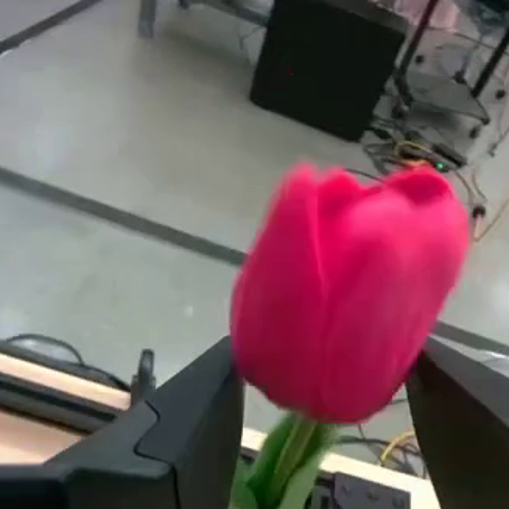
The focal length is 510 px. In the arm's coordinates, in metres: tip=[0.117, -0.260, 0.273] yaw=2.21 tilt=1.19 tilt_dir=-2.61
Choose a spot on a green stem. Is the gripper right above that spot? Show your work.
Green stem: pixel (291, 452)
Going straight down, the gripper lands at: (339, 362)
Offset right in the image ≈ -0.007 m
Offset up in the image ≈ -0.016 m
Image right, in the arm's axes = (cos(yaw), sin(yaw)) = (cos(2.21), sin(2.21)) = (-0.597, 0.803)
Image up, in the arm's axes = (-sin(yaw), cos(yaw)) = (-0.803, -0.597)
Move = offset right × image right + offset up × image up = -0.007 × (-0.597, 0.803) + (-0.016) × (-0.803, -0.597) = (0.017, 0.004) m
Target = tip + move = (0.117, -0.260) + (0.017, 0.004) = (0.134, -0.256) m
Length of the move = √(0.017² + 0.004²) = 0.017 m
Lined up (within 0.02 m)? 0.017 < 0.02, so yes
